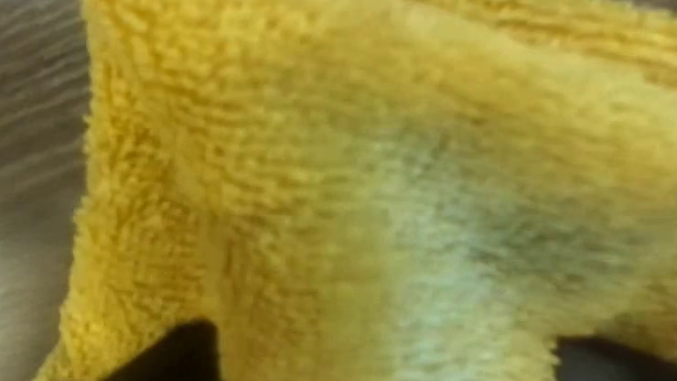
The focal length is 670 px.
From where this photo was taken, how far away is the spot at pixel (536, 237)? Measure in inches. approximately 5.0 in
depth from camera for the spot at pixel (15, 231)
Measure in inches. approximately 5.6 in
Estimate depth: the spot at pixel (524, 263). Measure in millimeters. approximately 131 mm
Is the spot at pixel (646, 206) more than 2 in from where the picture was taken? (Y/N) Y
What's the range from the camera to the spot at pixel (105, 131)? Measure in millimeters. approximately 124 mm
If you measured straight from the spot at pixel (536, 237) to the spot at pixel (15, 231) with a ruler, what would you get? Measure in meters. approximately 0.108 m
